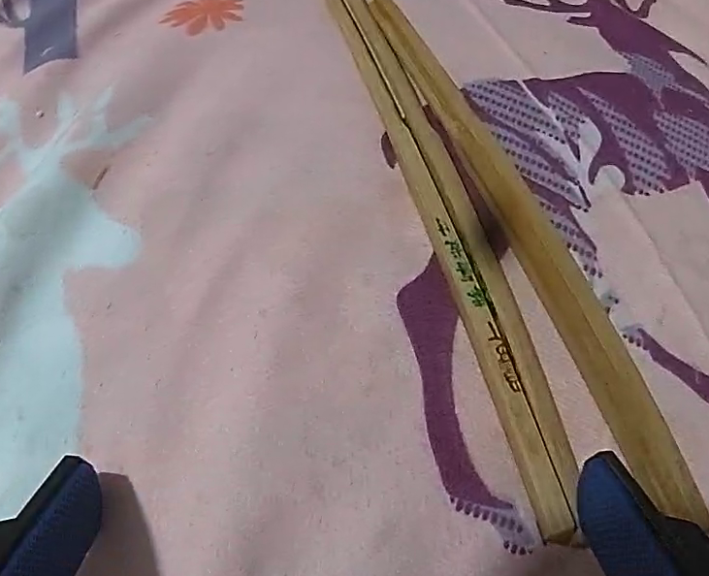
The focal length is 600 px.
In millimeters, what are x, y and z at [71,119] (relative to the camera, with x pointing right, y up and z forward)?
(-87, 52, 164)

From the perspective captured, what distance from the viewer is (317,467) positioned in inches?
4.58

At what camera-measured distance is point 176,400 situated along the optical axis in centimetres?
12.1

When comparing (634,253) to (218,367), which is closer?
(218,367)

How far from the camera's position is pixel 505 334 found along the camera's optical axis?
135mm

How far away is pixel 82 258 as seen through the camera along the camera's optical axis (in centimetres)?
13.8

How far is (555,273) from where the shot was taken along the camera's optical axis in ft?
0.47

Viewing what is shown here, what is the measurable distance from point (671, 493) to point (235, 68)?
0.17 metres

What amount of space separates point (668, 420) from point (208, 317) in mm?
112

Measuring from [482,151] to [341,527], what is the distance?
0.11 metres

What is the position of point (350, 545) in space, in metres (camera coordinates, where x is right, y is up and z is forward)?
(-0.001, -0.050, 0.108)

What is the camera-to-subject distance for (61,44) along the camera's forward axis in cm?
18.7

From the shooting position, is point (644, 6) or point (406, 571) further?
point (644, 6)

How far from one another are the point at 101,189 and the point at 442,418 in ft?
0.35

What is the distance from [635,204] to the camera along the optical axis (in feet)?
0.54

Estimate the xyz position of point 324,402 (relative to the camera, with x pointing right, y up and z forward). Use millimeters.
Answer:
(-6, -24, 124)

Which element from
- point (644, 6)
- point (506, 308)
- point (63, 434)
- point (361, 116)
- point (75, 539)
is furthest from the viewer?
point (644, 6)

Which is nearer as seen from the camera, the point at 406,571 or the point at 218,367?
the point at 406,571

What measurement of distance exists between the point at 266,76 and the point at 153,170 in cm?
5.1

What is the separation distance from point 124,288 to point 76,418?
0.03 m

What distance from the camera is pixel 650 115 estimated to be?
186mm

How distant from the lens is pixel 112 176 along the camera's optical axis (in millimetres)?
153

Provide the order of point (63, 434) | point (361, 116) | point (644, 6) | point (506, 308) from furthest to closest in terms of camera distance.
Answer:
point (644, 6), point (361, 116), point (506, 308), point (63, 434)
